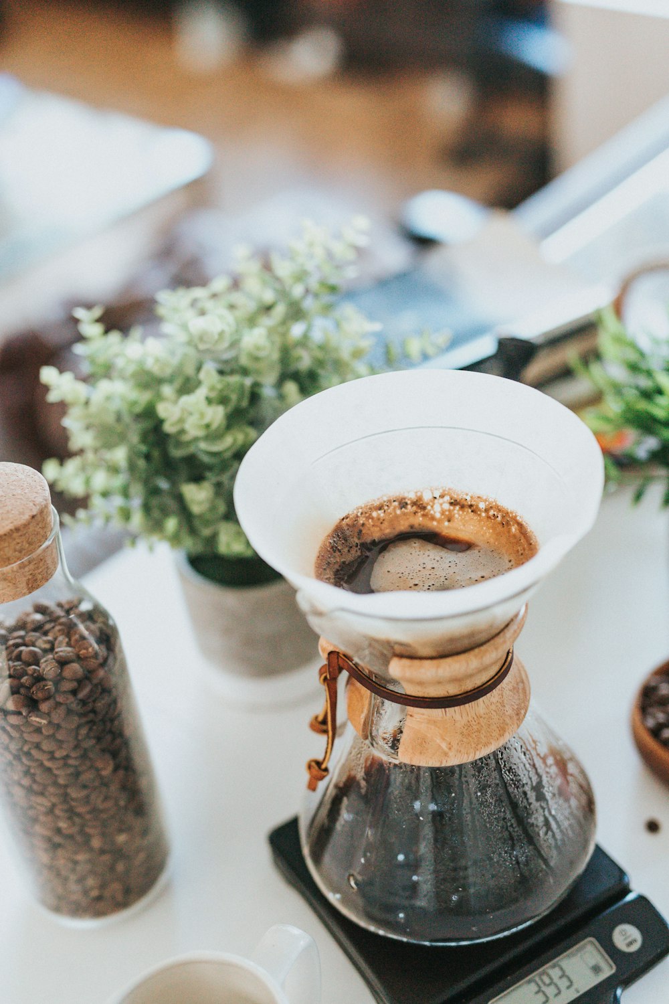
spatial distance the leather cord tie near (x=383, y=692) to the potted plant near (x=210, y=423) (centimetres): 17.0
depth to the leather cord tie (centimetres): 57.6
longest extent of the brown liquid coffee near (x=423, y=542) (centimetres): 8.7
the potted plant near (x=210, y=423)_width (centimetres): 20.3
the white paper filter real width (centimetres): 14.5
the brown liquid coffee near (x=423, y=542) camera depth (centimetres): 60.3
